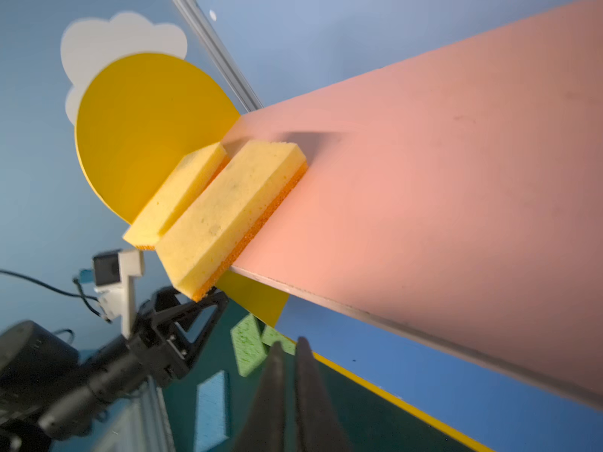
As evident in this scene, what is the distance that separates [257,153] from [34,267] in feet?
2.142

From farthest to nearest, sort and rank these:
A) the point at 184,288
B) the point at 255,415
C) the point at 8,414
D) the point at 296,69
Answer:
the point at 296,69, the point at 8,414, the point at 184,288, the point at 255,415

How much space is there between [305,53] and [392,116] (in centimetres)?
37.1

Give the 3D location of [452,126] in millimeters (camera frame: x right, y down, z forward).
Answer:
(81, -51, 140)

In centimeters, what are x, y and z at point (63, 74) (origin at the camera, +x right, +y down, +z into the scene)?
(-47.8, -28.6, 46.0)

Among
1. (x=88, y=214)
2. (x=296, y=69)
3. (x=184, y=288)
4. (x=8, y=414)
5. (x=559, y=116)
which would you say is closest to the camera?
(x=559, y=116)

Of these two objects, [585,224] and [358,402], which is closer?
[585,224]

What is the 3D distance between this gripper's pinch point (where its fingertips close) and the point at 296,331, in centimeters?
34.6

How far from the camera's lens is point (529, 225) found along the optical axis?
0.098 meters

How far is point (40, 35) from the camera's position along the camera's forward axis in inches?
16.80

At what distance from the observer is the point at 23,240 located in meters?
0.499

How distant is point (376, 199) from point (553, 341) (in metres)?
0.081

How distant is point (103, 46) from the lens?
0.483 m

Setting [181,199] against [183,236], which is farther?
[181,199]

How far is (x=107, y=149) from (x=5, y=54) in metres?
0.437

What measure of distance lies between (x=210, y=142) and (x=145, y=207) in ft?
0.376

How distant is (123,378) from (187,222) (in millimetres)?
197

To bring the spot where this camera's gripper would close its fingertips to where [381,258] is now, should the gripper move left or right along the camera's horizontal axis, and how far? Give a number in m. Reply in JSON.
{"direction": "right", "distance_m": 0.043}

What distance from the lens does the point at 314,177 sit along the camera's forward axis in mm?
178

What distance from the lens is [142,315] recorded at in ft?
0.927

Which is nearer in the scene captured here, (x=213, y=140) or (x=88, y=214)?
(x=213, y=140)

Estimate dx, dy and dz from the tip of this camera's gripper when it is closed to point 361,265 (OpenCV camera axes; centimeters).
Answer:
(3.5, -2.8, 2.4)

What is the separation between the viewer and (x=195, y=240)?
0.169 m

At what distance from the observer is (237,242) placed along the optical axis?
167mm

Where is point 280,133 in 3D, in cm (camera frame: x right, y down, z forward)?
(-2.2, -8.8, 25.1)

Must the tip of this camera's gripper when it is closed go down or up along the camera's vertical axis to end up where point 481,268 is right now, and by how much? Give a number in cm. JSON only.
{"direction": "up", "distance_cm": 3.0}

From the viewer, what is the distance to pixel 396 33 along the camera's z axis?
342 mm
